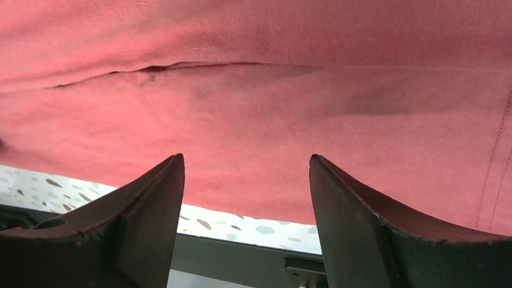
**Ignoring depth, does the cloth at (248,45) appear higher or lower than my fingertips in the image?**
Higher

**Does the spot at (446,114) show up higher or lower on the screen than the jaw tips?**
Higher

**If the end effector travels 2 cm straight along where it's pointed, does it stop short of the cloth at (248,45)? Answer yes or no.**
Yes

